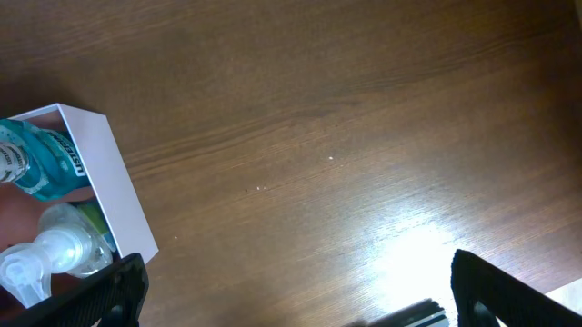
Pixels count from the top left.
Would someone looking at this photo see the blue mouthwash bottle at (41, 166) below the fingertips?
no
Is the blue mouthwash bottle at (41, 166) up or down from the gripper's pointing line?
down
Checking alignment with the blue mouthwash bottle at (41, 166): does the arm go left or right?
left
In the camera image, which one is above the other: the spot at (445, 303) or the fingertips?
the fingertips
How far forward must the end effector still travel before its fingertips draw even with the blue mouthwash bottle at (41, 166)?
about 0.149 metres
